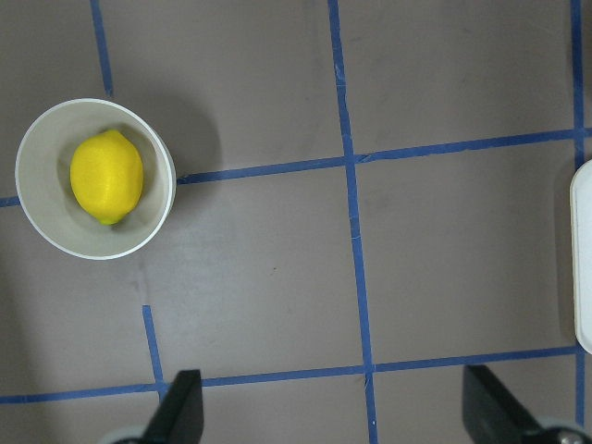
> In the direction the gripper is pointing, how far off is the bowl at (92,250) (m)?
0.265 m.
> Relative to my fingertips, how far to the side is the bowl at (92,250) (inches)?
8.5 in to the left.
